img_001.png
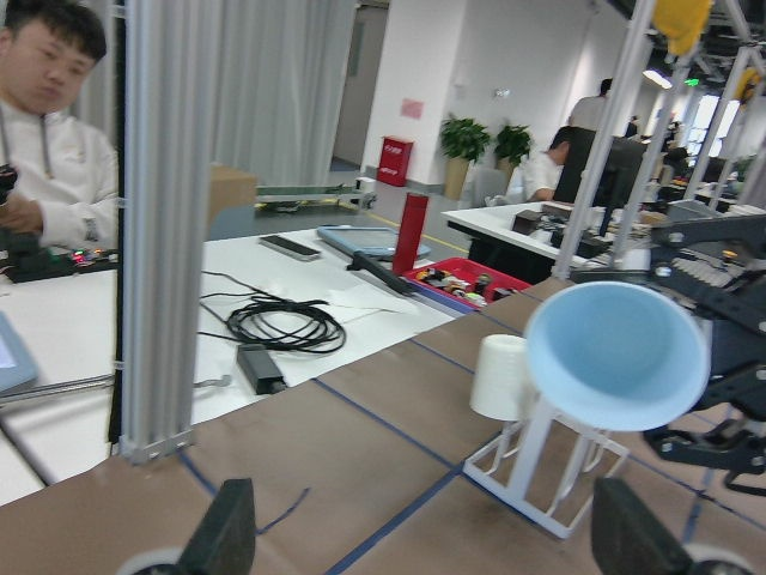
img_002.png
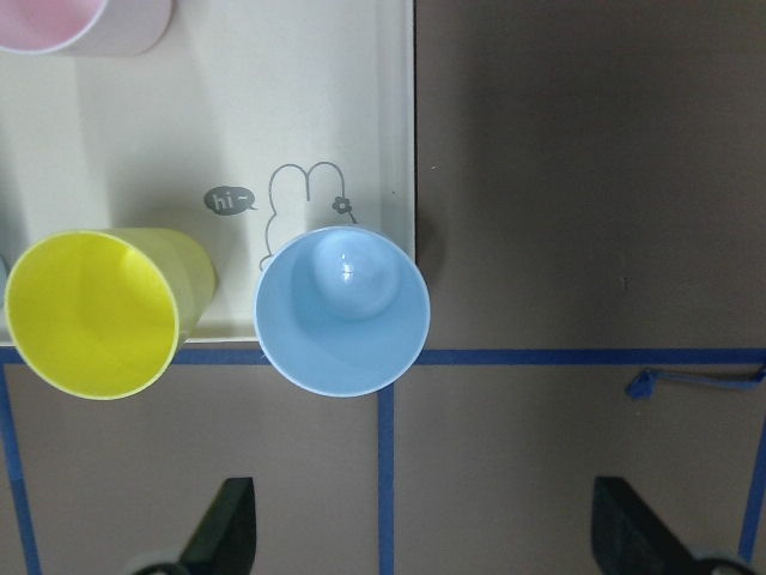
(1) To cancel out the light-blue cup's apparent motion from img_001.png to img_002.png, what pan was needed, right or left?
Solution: left
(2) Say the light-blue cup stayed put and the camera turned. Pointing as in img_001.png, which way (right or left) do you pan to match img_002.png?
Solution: right
